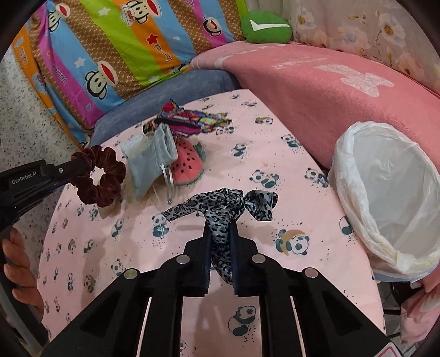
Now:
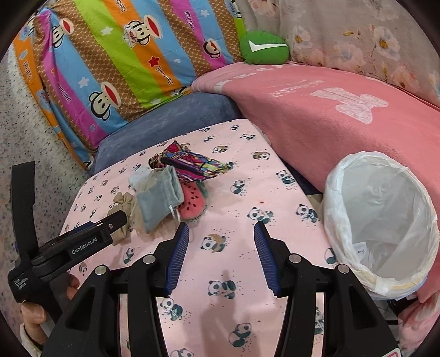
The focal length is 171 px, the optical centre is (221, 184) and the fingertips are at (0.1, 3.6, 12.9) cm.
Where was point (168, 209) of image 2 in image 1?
[159, 169]
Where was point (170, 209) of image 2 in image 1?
[162, 168]
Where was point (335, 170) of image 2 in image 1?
[345, 134]
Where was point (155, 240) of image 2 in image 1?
[146, 209]
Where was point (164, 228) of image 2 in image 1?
[156, 196]
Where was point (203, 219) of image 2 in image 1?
[199, 183]
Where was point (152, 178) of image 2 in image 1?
[145, 142]
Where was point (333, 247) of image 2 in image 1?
[348, 215]
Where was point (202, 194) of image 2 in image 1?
[199, 157]
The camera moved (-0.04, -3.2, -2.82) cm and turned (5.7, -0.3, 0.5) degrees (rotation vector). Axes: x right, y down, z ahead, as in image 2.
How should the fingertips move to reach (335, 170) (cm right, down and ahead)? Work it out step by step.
Same point in image 1: (345, 134)
Lens distortion: too large to triangulate
Depth by eye ≈ 22.7 cm
Right of the camera ≈ 18.3 cm
Down from the camera ≈ -2.3 cm
From the fingertips = (right, down, depth) − fingertips = (18.3, -2.3, 22.7) − (0.1, 3.6, 12.9) = (18.2, -5.9, 9.8) cm
Between the fingers? no
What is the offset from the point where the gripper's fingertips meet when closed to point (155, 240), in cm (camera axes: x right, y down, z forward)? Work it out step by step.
Same point in image 1: (146, 209)
Lens distortion: too large to triangulate
Depth by eye ≈ 25.7 cm
Right of the camera ≈ -10.8 cm
Down from the camera ≈ 9.2 cm
From the fingertips = (right, down, depth) − fingertips = (-10.8, 9.2, 25.7) − (0.1, 3.6, 12.9) = (-10.9, 5.6, 12.8) cm
Between the fingers? no
